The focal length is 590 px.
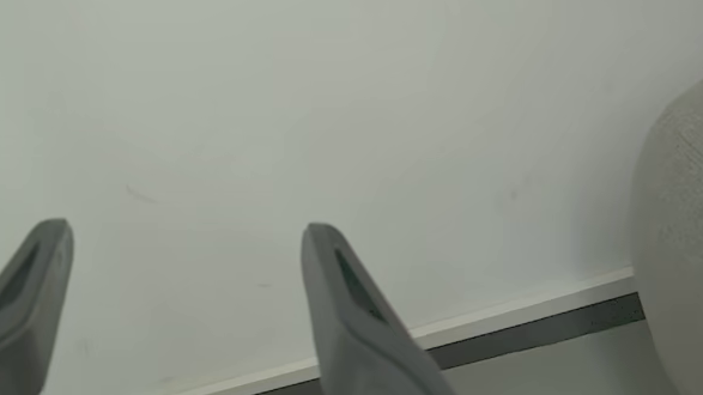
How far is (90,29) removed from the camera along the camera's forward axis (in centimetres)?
53.0

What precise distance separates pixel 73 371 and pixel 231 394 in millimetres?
232

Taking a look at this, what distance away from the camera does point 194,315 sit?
28.34 inches

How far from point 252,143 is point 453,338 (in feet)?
1.096

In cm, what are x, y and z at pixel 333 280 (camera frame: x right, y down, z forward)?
(-0.3, 1.3, 9.4)

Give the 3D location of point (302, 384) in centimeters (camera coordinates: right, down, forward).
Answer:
(-6.5, 24.6, 77.8)

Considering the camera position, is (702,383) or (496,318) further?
(496,318)

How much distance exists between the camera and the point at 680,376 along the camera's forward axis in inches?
19.52

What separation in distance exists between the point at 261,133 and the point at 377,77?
0.125 m

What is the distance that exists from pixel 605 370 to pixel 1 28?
721 millimetres

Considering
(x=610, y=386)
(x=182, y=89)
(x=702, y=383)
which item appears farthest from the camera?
(x=610, y=386)

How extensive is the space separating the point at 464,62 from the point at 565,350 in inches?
14.15

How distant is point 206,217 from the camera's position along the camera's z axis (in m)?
0.645

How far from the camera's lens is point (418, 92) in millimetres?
586

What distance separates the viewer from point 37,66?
21.41 inches

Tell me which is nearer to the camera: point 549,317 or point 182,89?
point 182,89

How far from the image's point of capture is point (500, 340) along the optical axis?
2.434 ft

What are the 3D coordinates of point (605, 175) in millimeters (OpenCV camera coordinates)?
(238, -22, 644)

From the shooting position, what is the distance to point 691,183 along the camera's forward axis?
16.16 inches

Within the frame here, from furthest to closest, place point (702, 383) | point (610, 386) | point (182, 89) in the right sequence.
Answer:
point (610, 386) → point (182, 89) → point (702, 383)

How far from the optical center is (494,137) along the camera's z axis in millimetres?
615

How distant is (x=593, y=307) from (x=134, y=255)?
1.700ft

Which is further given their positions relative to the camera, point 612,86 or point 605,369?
point 605,369
